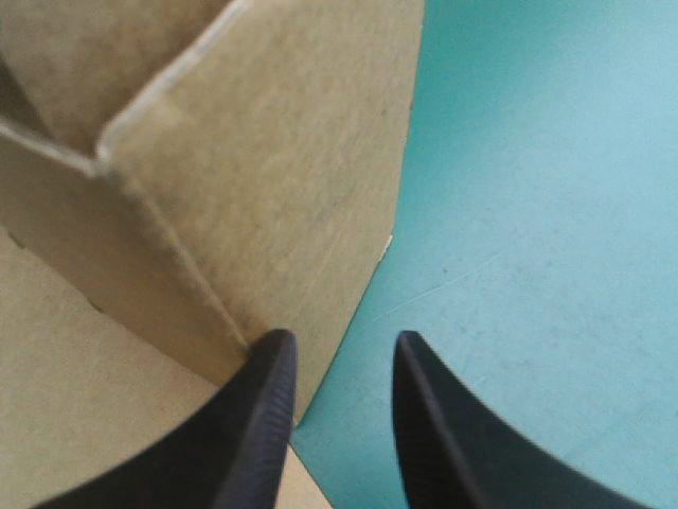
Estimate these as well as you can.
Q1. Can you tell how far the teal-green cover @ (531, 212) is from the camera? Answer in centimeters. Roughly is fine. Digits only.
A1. 25

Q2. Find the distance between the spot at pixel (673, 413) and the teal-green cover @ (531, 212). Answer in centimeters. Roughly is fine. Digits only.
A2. 10

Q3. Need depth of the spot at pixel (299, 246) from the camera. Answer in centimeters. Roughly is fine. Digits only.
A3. 12

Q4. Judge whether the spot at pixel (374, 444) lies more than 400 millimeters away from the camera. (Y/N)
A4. N

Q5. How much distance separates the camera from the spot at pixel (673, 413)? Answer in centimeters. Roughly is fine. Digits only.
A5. 21

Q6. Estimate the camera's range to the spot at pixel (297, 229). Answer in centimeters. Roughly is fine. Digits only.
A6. 11

